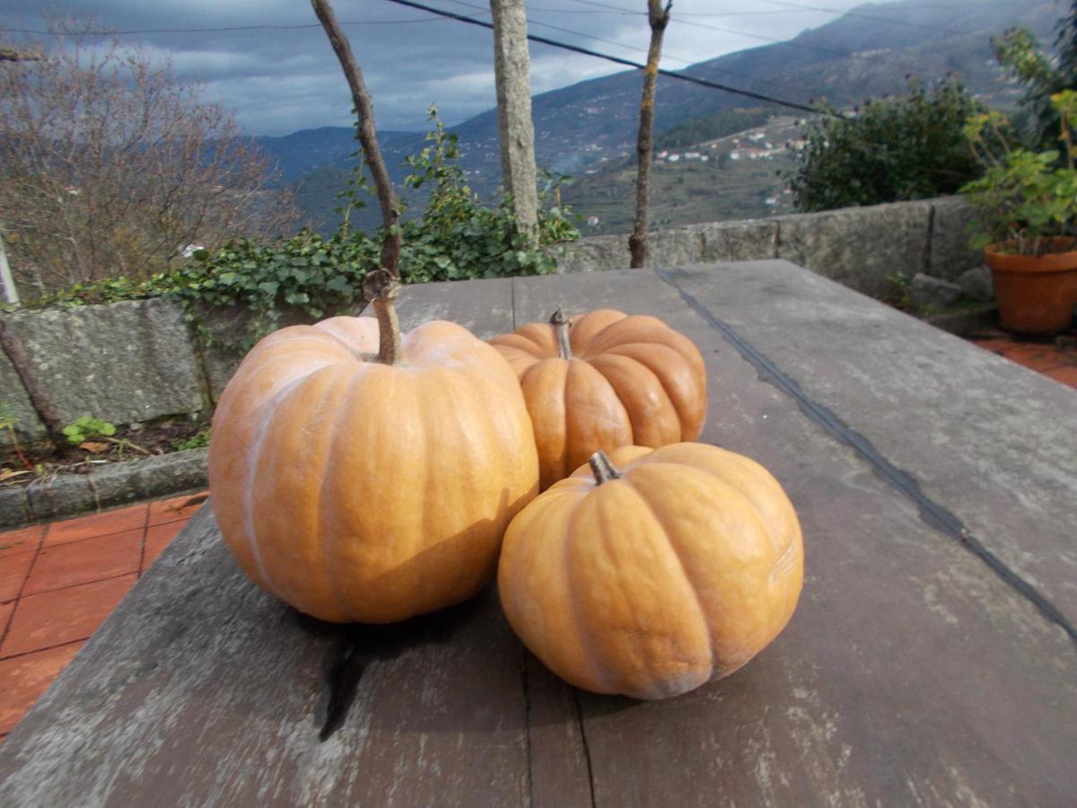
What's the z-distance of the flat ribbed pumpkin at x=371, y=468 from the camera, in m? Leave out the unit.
0.793
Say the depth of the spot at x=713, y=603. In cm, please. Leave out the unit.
75.3
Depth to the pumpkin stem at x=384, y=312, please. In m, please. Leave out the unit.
0.827
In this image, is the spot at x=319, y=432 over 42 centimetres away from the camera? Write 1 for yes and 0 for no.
1
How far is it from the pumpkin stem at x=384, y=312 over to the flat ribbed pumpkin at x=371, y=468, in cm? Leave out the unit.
14.0
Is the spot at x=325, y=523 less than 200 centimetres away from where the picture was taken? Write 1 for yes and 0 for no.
1
